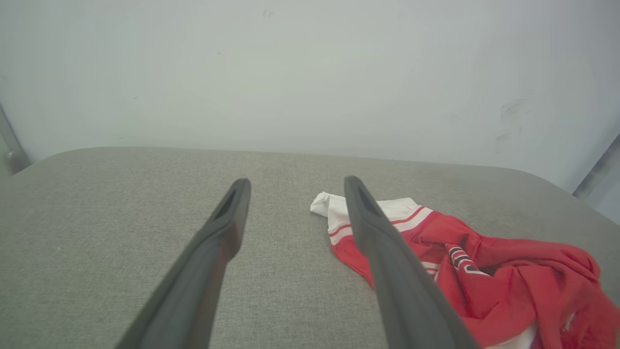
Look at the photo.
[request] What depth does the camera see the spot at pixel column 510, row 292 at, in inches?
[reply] 7.1 inches
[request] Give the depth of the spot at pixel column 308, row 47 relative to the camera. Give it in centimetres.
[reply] 55.5 centimetres
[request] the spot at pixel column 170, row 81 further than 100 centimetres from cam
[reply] no
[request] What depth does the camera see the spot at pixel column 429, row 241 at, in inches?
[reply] 10.6 inches
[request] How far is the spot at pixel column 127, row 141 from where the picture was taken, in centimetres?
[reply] 61.6 centimetres
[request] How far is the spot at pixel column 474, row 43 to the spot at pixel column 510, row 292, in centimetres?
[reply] 64.5 centimetres
